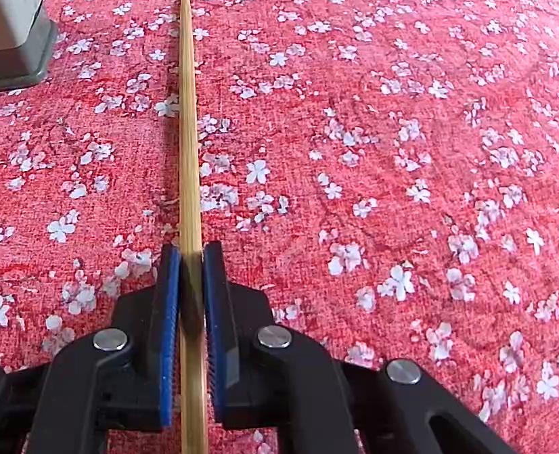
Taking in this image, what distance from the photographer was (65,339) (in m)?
0.11

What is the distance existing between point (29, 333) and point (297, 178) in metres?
0.11

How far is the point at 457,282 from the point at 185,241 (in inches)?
3.68

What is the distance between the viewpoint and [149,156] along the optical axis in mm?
151

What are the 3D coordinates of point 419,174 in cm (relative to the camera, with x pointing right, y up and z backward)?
(5.6, 1.9, -15.9)

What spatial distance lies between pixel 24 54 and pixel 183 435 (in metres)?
0.17

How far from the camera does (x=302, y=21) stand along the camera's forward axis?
20.7cm

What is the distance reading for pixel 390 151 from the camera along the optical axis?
0.17 meters

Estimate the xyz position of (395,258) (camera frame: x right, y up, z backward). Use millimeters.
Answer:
(40, -11, -139)

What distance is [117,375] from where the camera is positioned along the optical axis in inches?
2.92

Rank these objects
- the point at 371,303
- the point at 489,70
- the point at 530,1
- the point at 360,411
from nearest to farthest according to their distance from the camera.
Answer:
the point at 360,411, the point at 371,303, the point at 489,70, the point at 530,1

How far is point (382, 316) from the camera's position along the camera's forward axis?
12.8 cm

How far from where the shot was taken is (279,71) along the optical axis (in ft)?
0.60

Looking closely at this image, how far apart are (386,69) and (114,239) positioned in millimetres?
150

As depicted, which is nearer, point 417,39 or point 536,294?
point 536,294

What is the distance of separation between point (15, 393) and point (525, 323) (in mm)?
150

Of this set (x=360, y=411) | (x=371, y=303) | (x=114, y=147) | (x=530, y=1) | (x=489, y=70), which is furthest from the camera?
(x=530, y=1)

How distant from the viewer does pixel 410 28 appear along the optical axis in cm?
21.6

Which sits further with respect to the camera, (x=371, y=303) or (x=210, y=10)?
(x=210, y=10)

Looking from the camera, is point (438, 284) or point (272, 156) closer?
point (438, 284)

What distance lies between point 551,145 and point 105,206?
0.21 meters

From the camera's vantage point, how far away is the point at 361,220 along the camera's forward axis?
0.479 ft

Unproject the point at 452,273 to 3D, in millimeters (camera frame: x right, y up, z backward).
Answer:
(61, -18, -138)
